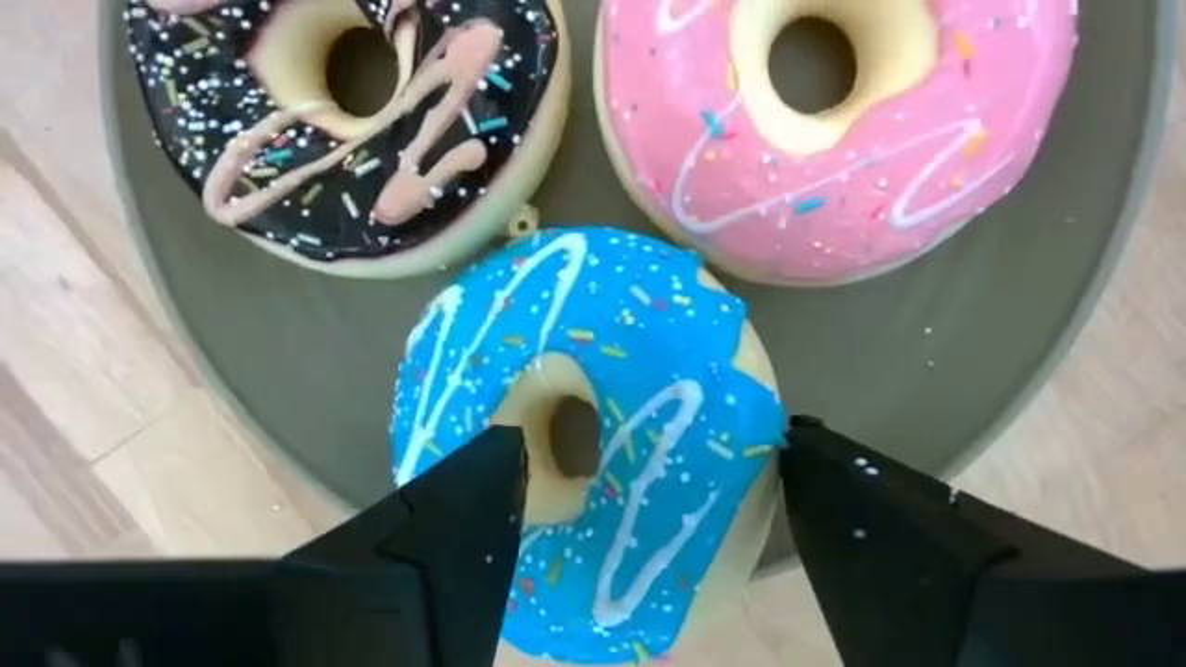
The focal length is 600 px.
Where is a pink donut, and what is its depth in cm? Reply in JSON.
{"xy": [812, 197], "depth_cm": 10.2}
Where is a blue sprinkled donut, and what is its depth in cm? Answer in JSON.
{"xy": [595, 317], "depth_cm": 10.6}
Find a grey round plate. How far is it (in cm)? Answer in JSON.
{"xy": [299, 332], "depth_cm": 14.8}
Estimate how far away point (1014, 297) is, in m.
0.124
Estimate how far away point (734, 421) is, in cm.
10.0
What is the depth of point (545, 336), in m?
0.108
